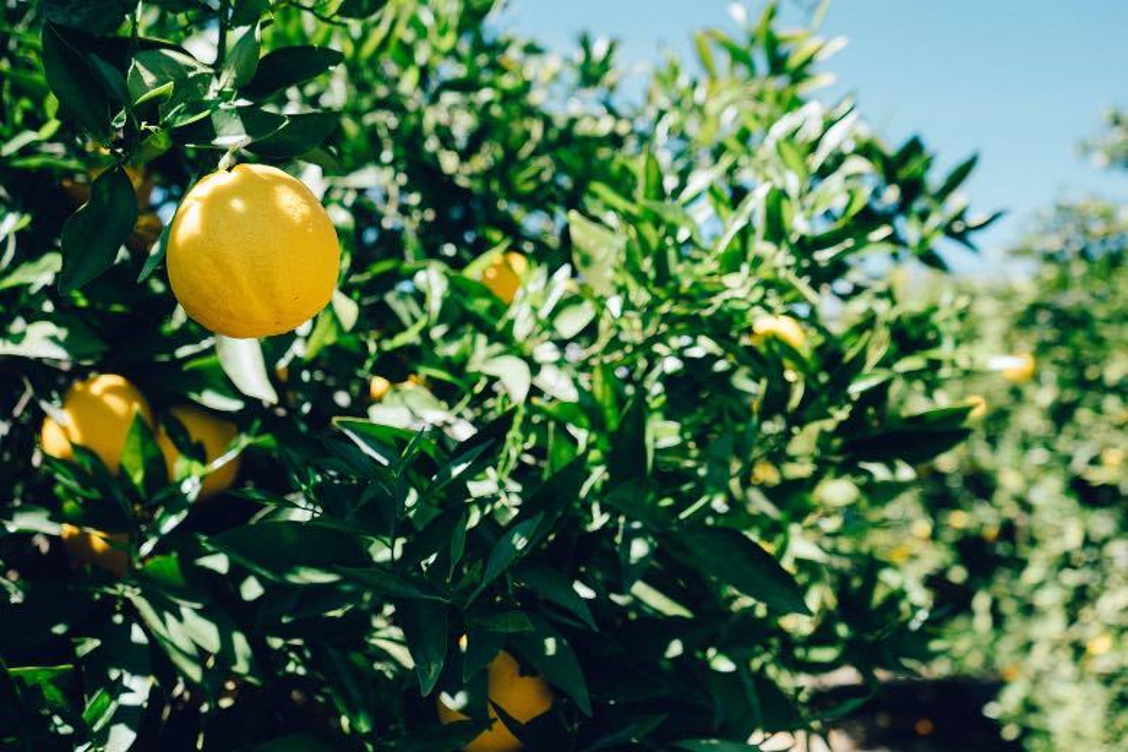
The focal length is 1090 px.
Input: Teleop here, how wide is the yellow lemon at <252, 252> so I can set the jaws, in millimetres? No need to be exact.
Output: 78 mm.
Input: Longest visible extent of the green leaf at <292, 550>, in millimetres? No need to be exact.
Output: 80 mm.
